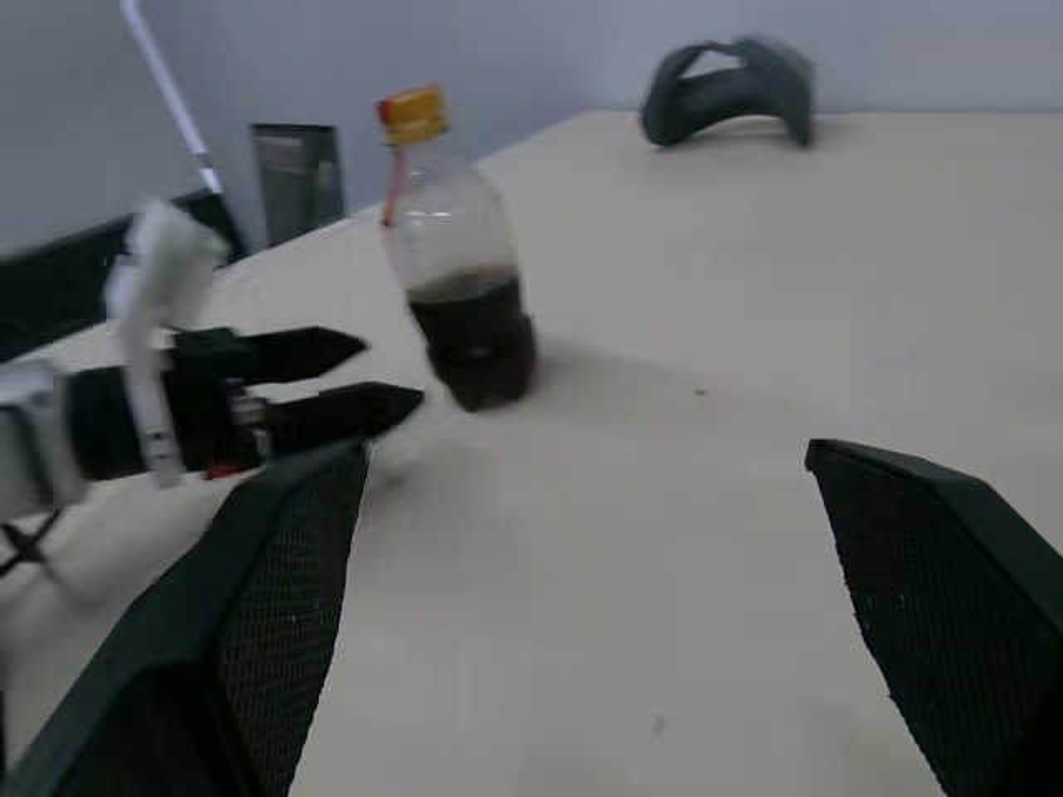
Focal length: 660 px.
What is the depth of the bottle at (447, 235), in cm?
31.3
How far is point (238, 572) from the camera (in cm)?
6.3
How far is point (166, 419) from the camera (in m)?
0.252
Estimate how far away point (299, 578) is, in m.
0.073
